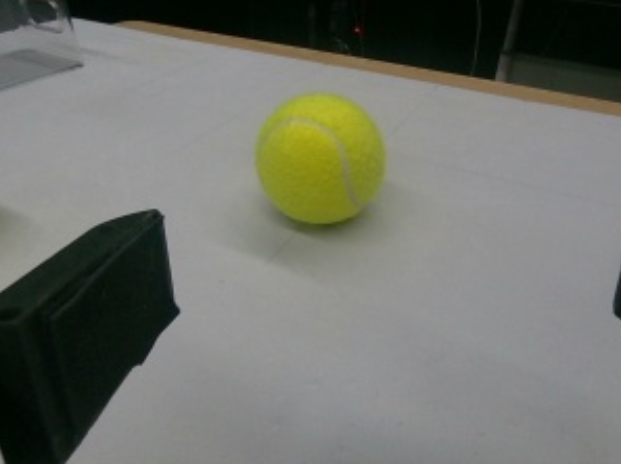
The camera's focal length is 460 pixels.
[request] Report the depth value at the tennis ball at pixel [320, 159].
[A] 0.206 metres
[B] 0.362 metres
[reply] [A]
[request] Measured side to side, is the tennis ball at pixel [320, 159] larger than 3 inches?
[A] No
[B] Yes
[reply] [A]
